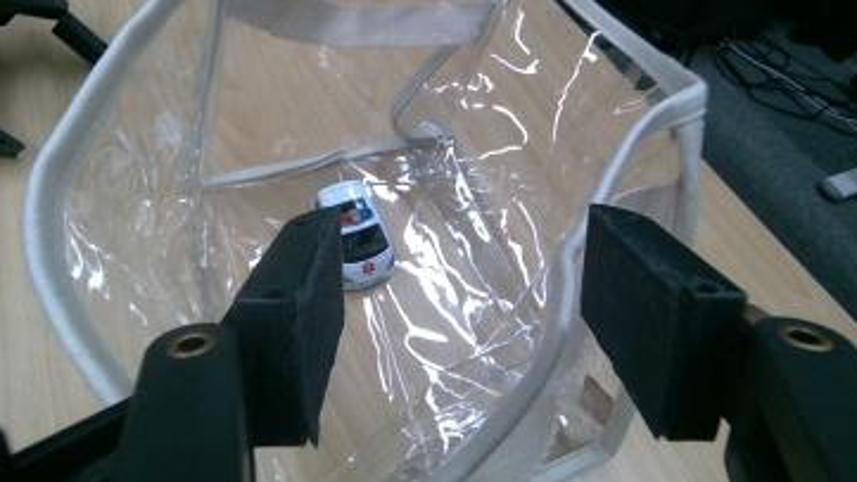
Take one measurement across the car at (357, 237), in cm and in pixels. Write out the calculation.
Physical size ≈ 6.4 cm
Edges: (337, 183), (374, 283)
Size in the image = √((374 − 337)² + (283 − 183)²) = 107 px
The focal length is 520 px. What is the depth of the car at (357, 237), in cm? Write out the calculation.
Depth = focal length × physical size ÷ size in the image = 520 × 6.4 ÷ 107 = 31.1 cm
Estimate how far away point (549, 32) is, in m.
0.495
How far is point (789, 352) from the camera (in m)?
0.062
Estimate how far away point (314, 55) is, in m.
0.426
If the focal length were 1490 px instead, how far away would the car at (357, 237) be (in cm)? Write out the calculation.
Depth = focal length × physical size ÷ size in the image = 1490 × 6.4 ÷ 107 = 89.1 cm
